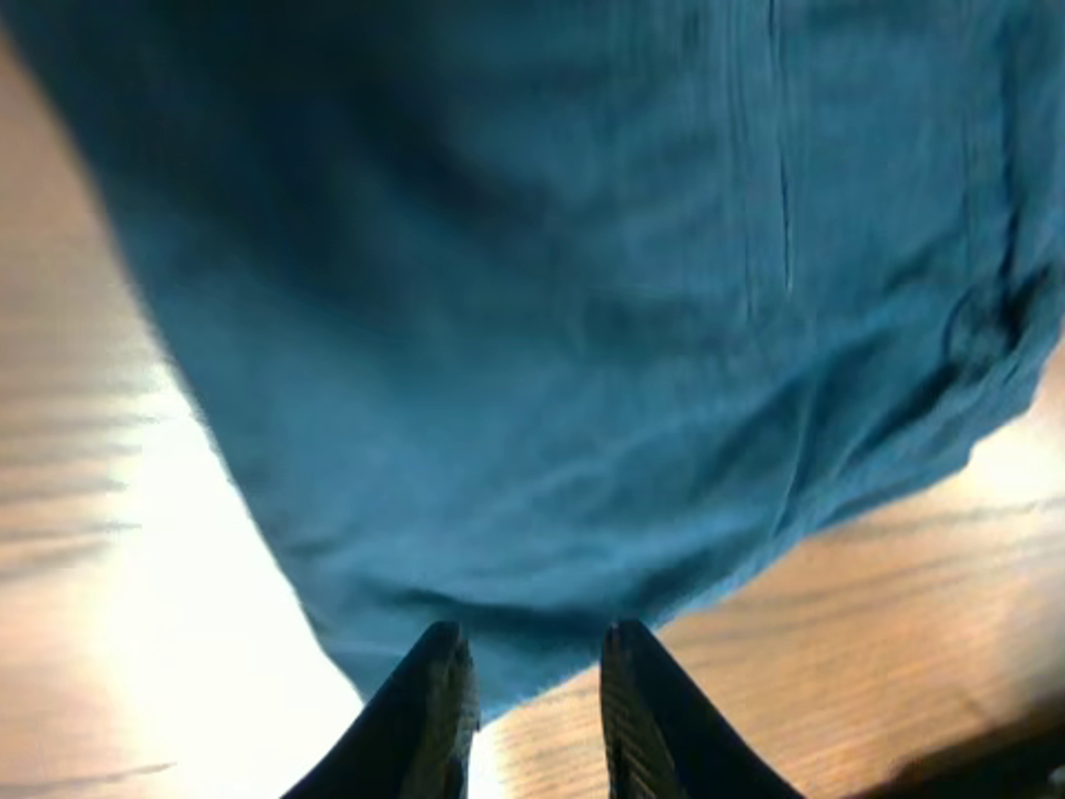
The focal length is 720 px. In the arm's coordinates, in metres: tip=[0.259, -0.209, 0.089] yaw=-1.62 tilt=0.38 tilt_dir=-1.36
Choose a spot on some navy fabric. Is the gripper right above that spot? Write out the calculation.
Navy fabric: at (604, 267)
Spot straight below the gripper: (392, 405)
Gap right in the picture ~ 0.059 m
Gap up in the picture ~ 0.031 m
Picture right, in the arm's axes = (cos(yaw), sin(yaw)) = (cos(-1.62), sin(-1.62)) = (-0.049, -0.999)
Picture up, in the arm's axes = (-sin(yaw), cos(yaw)) = (0.999, -0.049)
Move = gap right * picture right + gap up * picture up = 0.059 * (-0.049, -0.999) + 0.031 * (0.999, -0.049) = (0.028, -0.060) m
Target = tip + move = (0.259, -0.209) + (0.028, -0.060) = (0.287, -0.269) m
Distance to move = sqrt(0.028**2 + (-0.060)**2) = 0.066 m
Lined up (within 0.02 m)? 0.066 >= 0.02, so no
